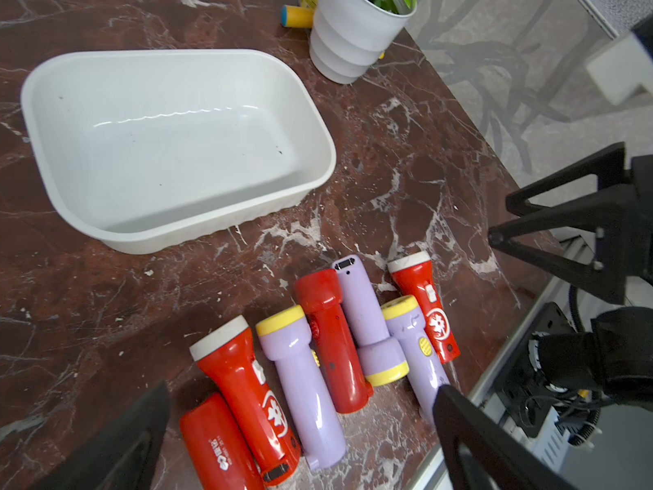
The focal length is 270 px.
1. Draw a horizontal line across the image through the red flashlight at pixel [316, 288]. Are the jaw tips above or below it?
below
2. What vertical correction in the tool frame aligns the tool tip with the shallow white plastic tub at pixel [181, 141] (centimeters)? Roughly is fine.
up by 5 cm
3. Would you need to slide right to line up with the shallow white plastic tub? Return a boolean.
false
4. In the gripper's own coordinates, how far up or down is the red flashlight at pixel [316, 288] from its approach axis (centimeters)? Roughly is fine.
down by 6 cm
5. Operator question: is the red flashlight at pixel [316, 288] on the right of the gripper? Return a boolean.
true
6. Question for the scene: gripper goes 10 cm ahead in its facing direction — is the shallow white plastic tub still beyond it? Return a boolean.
true
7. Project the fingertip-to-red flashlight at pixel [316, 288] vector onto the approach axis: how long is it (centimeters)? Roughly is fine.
15 cm
